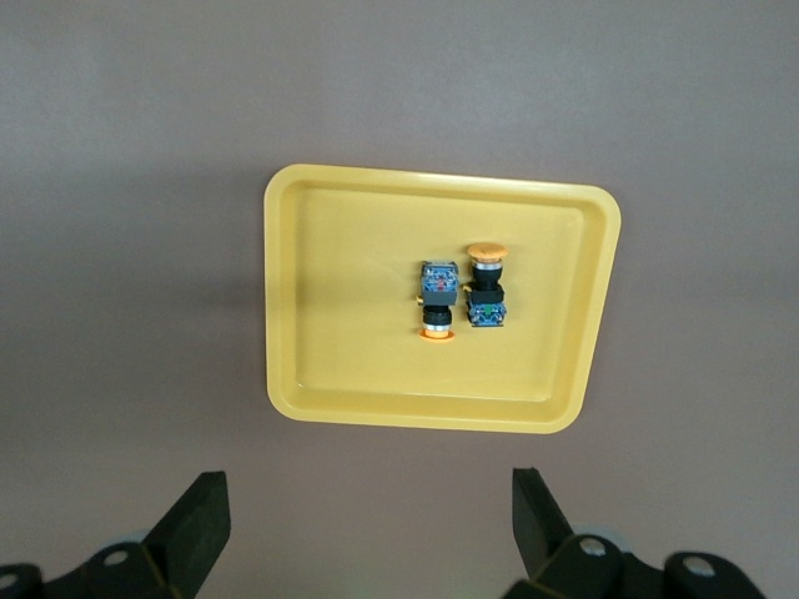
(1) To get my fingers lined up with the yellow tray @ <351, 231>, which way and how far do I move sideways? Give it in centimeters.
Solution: 3.7 centimeters to the left
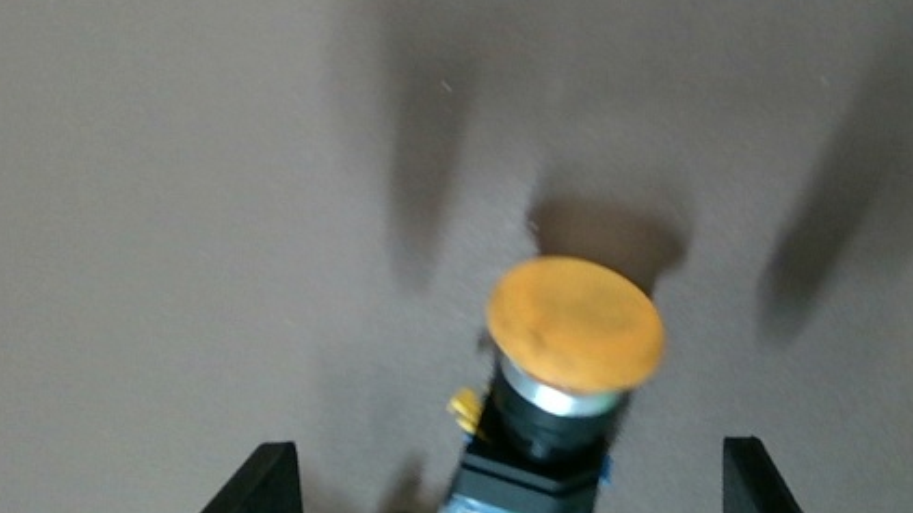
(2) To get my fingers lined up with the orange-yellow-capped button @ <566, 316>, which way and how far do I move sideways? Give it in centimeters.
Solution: 1.2 centimeters to the right
